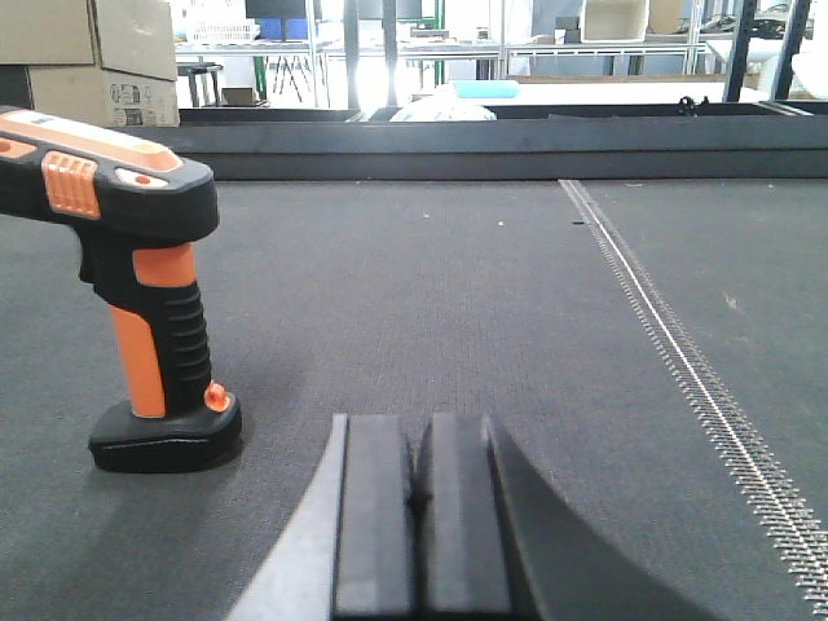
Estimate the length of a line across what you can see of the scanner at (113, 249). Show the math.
Actual size ~ 17.6 cm
Edges: (100, 127), (138, 471)
Size in pixels = sqrt((138 - 100)**2 + (471 - 127)**2) = 346 px
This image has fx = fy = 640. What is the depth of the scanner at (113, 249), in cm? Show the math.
Distance = focal length * actual size / size in pixels = 640 * 17.6 / 346 = 32.6 cm
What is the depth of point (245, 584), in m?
0.278
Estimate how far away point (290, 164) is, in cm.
94.5
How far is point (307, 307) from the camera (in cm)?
54.0
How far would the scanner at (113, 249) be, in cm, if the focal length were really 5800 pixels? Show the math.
Distance = focal length * actual size / size in pixels = 5800 * 17.6 / 346 = 295.0 cm
